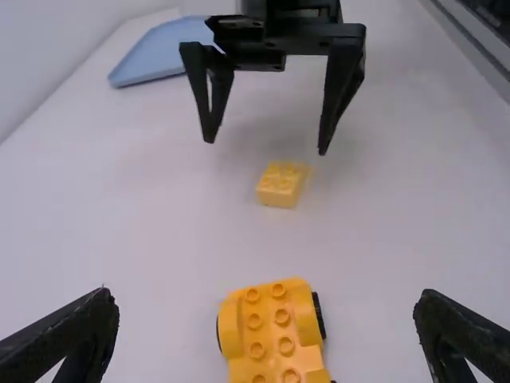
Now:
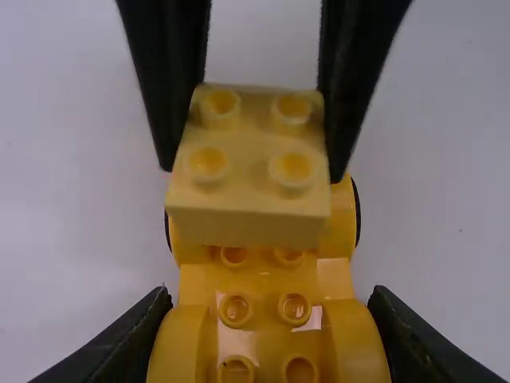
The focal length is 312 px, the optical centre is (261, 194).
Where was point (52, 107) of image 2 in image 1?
[142, 226]
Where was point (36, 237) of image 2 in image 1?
[136, 297]
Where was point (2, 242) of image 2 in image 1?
[121, 301]
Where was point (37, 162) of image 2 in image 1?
[135, 258]
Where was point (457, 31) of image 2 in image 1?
[377, 151]
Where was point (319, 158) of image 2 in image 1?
moved
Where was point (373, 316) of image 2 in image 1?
on the gripper
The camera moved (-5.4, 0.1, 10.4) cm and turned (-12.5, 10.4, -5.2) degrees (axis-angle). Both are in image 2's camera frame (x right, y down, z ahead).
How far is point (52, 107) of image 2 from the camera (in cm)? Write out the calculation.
Match in image 1: (142, 226)
Lens distortion: small
With the camera's turn undone = (142, 226) rotated by (12.5, -10.4, 5.2) degrees = (71, 143)
Shift in y = 143 - 107 = 36 px
Pixels from centre = 143 - 194 = -51 px
Depth = (focal length × move down - pixels from centre × move ahead) / shift = (312 × 0.1 - (-51) × 10.4) / 36 = (31.2 - (-530.4)) / 36 = 561.6 / 36 = 15.6 cm
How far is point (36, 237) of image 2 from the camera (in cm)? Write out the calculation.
Match in image 1: (136, 297)
Lens distortion: small
With the camera's turn undone = (136, 297) rotated by (12.5, -10.4, 5.2) degrees = (65, 217)
Shift in x = 65 - 36 = 29 px
Pixels from centre = 65 - 261 = -196 px
Depth = (focal length × move right - pixels from centre × move ahead) / shift = (312 × (-5.4) - (-196) × 10.4) / 29 = (-1684.8 - (-2038.4)) / 29 = 353.6 / 29 = 12.2 cm
